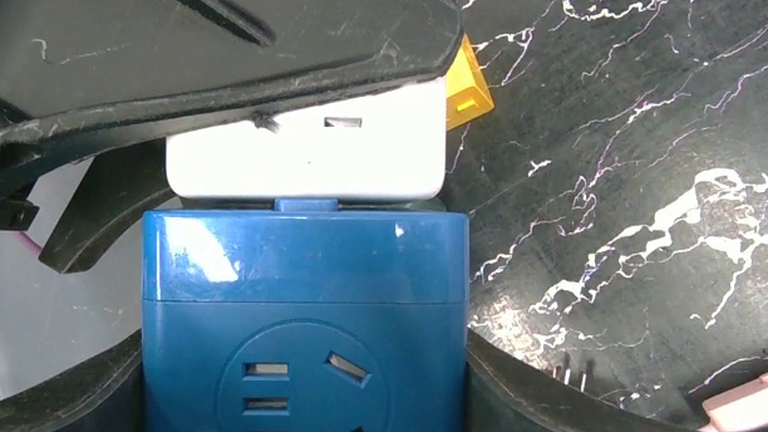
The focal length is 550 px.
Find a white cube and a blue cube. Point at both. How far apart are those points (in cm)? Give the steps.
White cube: at (308, 156), depth ≈ 10.2 cm
Blue cube: at (305, 376), depth ≈ 9.9 cm
Gap in the image plane ≈ 4.0 cm
Depth gap = 10.2 - 9.9 = 0.3 cm
Distance = sqrt(gap in the image plane^2 + depth gap^2) = sqrt(4.0^2 + 0.3^2) = 4.0 cm
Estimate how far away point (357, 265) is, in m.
0.099
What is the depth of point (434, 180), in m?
0.106
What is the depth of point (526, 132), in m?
0.364
